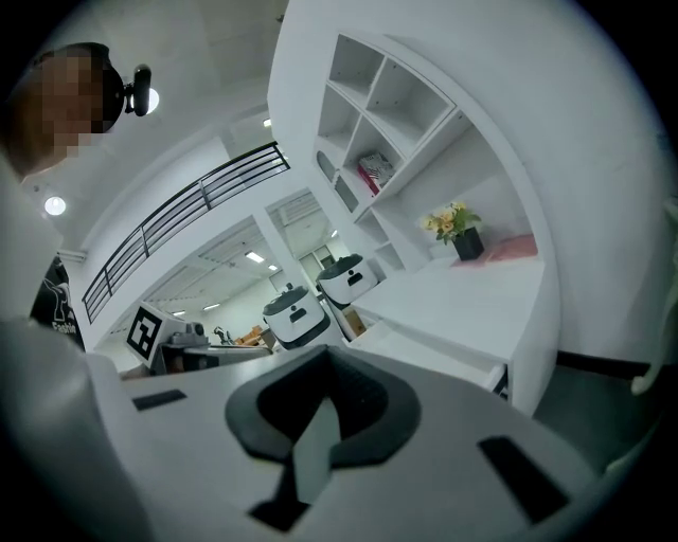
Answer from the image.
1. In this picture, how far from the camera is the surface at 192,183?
That's 220 cm.
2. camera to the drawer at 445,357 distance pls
It's 42 cm away.
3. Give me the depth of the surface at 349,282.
Looks like 159 cm.
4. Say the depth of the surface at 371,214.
Approximately 113 cm.
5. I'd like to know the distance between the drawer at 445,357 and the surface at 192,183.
Approximately 398 cm.
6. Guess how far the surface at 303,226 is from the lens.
The depth is 415 cm.
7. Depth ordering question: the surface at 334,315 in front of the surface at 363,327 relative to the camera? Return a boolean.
False
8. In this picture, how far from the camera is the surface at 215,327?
Roughly 460 cm.
